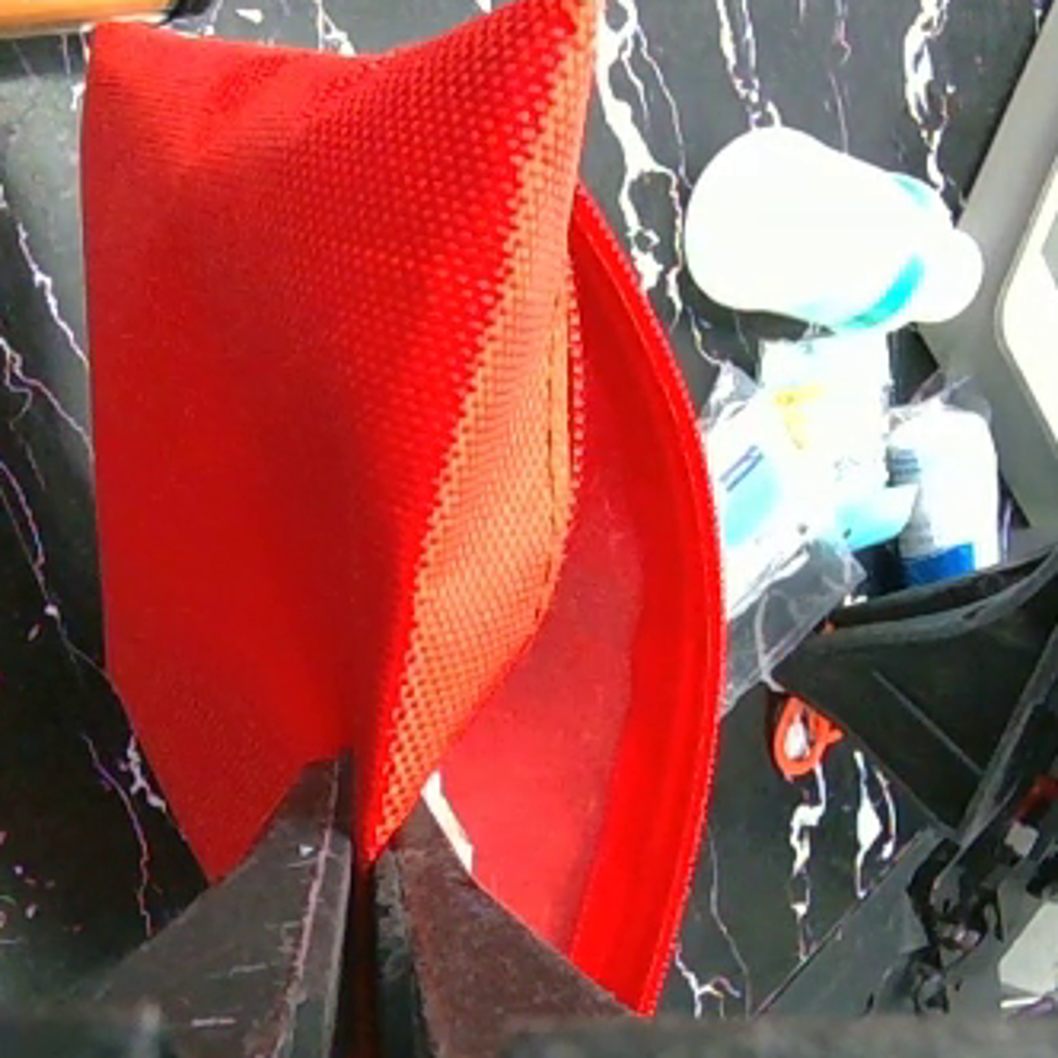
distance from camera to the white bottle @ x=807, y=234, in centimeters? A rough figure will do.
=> 32cm
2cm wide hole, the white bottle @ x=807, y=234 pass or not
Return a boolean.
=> false
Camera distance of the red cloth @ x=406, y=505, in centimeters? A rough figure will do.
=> 11cm
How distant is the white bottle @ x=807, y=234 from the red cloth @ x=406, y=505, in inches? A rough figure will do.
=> 10in
